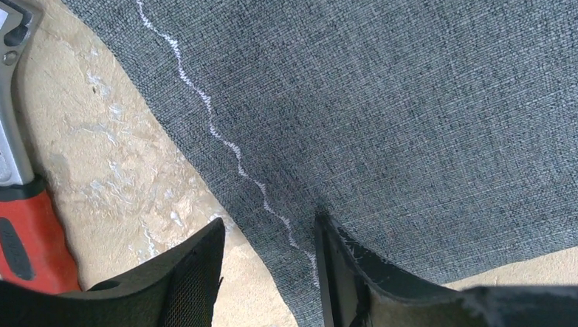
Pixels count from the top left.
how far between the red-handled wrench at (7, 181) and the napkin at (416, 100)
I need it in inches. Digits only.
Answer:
7.1
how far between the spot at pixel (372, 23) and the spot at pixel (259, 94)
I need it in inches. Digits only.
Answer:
1.9
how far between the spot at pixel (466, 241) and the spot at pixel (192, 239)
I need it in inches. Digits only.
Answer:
4.8
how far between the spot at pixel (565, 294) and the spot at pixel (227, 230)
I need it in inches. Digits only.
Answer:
5.6
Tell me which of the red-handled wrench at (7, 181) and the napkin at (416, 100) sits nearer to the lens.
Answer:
napkin
